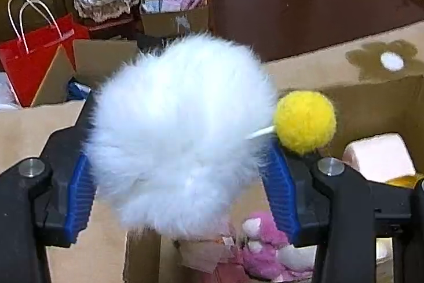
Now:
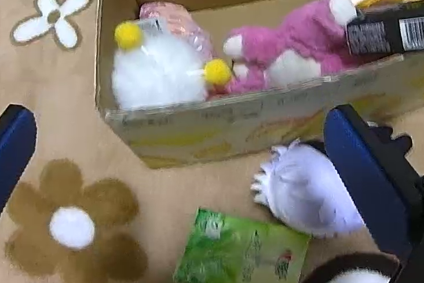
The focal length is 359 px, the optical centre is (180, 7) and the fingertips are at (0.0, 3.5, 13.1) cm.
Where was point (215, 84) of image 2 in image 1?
[230, 258]
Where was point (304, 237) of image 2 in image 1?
out of view
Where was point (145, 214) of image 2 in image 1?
out of view
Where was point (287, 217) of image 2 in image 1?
out of view
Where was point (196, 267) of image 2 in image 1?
out of view
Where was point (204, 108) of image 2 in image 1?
out of view
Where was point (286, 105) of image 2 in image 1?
out of view
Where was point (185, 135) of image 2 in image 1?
out of view
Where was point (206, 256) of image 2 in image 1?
out of view
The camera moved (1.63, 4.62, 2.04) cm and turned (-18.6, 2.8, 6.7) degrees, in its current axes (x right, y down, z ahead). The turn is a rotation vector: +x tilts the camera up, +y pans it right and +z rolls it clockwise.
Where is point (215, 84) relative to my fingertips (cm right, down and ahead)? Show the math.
In image 1: (230, 258)
Lens distortion: too large to triangulate
Depth ≈ 21.1 cm
Right of the camera = (x - centre x) · depth / focal length = (215 - 180) · 21.1 / 359 = 2.1 cm
Down from the camera = (y - centre y) · depth / focal length = (84 - 7) · 21.1 / 359 = 4.5 cm
From the fingertips = (right, down, depth) - fingertips = (2.1, 4.5, 21.1) - (0.0, 3.5, 13.1) = (2.1, 1.0, 8.0) cm
Would closing now pinch that exact spot? no
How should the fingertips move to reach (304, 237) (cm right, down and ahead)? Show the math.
In image 1: out of view, so can't triangulate
Depth ≈ 17.4 cm
Right of the camera ≈ 7.5 cm
Down from the camera ≈ 13.8 cm
From the fingertips = (right, down, depth) - fingertips = (7.5, 13.8, 17.4) - (0.0, 3.5, 13.1) = (7.5, 10.3, 4.3) cm
Would closing now pinch that exact spot? no
